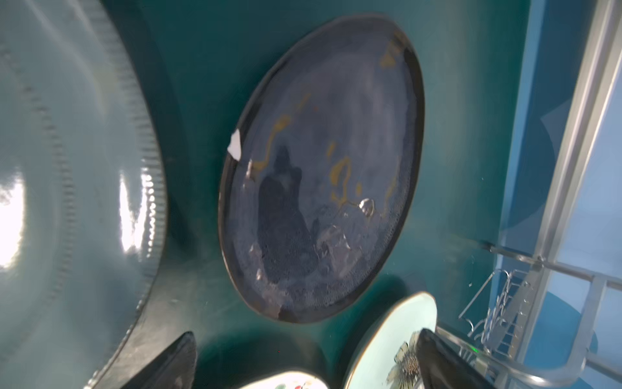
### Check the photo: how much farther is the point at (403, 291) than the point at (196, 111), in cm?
16.8 cm

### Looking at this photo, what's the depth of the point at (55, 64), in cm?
7.4 cm

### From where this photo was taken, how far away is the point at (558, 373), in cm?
23.7 cm

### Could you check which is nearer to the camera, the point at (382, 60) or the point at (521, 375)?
The point at (382, 60)

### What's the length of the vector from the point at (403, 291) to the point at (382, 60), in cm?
23.6 cm

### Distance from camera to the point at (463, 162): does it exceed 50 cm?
No

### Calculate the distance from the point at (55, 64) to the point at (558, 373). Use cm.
44.8 cm

